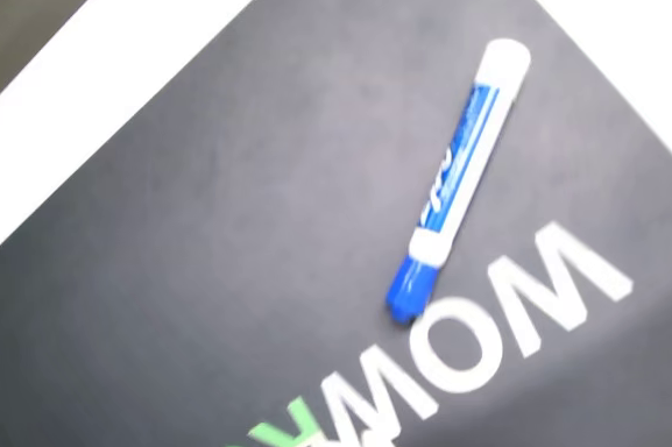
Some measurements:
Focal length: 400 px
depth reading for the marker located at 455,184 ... 165 millimetres
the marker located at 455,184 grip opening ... 16 millimetres
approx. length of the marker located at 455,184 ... 124 millimetres
